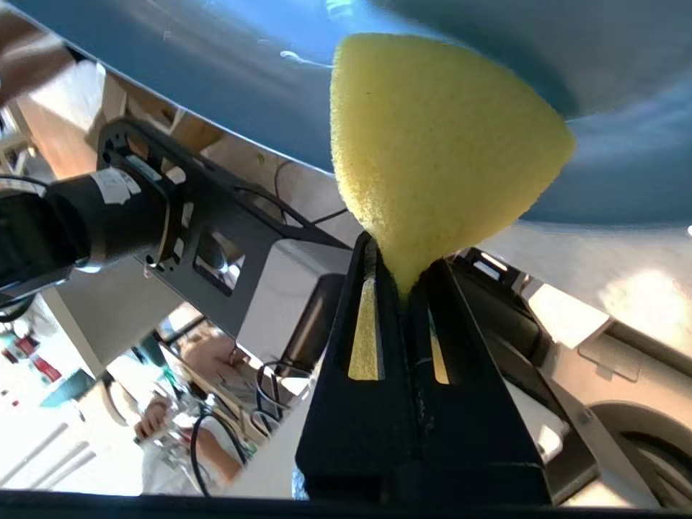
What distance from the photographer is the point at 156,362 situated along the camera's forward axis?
6.151 feet

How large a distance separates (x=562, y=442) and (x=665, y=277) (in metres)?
0.206

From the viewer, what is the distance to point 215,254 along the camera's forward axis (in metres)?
0.443

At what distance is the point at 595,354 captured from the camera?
46.90 inches

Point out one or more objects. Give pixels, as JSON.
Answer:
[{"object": "sponge", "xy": [436, 145]}]

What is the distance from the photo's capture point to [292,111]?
279 millimetres

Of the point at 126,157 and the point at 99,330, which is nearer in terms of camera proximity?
the point at 126,157

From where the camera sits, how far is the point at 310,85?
263 mm

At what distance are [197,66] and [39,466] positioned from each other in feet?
12.690

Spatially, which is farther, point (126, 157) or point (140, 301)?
point (140, 301)

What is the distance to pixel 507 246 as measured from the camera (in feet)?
0.793

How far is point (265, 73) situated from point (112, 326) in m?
1.385

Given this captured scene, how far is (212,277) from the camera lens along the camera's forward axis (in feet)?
1.498

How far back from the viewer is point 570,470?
1.157 ft

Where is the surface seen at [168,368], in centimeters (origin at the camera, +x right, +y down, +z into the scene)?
(-69.1, 42.7, 181.6)

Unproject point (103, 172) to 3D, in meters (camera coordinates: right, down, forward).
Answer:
(-0.213, -0.076, 0.410)

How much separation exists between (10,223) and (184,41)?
17.9cm

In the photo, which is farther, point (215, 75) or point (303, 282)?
point (303, 282)
